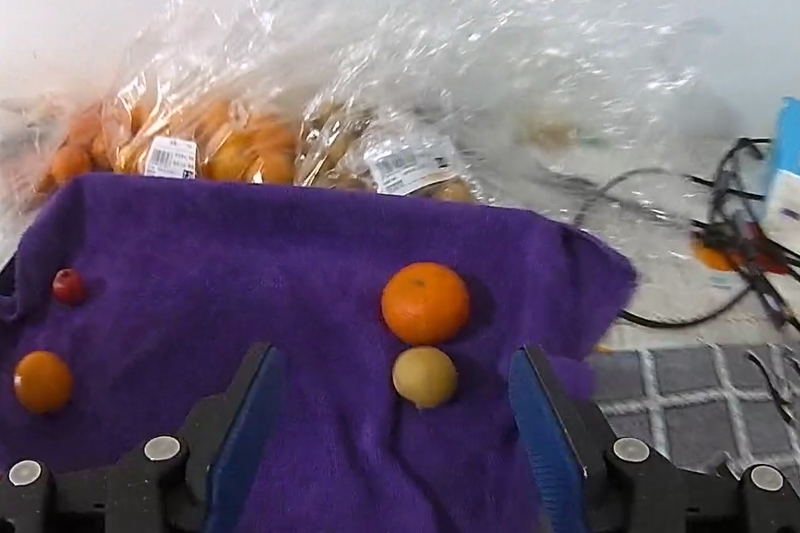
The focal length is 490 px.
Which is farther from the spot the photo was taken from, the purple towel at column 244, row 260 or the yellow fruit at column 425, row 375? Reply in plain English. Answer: It's the purple towel.
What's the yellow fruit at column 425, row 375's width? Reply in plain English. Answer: The yellow fruit at column 425, row 375: about 2.8 cm.
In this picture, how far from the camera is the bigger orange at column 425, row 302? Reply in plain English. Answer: The bigger orange at column 425, row 302 sits about 21.9 cm away.
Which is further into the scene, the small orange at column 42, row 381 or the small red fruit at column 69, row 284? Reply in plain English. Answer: Looks like the small red fruit.
